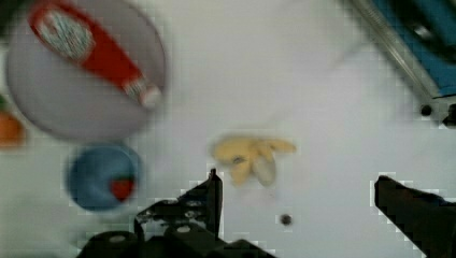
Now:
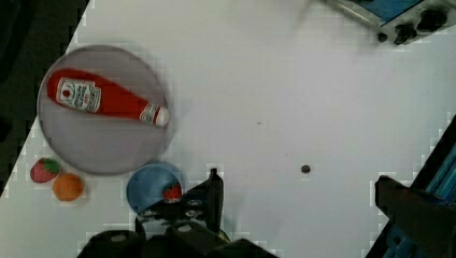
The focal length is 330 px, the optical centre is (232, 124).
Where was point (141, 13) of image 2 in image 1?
out of view
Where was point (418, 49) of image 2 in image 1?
out of view
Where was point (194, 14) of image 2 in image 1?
out of view
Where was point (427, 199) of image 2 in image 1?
on the gripper
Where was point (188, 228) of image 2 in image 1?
on the gripper
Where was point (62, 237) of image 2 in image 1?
out of view
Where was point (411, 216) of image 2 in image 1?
on the gripper
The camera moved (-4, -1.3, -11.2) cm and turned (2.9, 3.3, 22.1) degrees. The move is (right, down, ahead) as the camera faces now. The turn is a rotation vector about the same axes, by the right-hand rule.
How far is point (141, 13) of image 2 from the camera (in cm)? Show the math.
Same point in image 1: out of view, so can't triangulate
Depth: about 58.9 cm
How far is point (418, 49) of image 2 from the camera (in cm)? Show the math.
Same point in image 1: out of view, so can't triangulate
Depth: about 58.9 cm
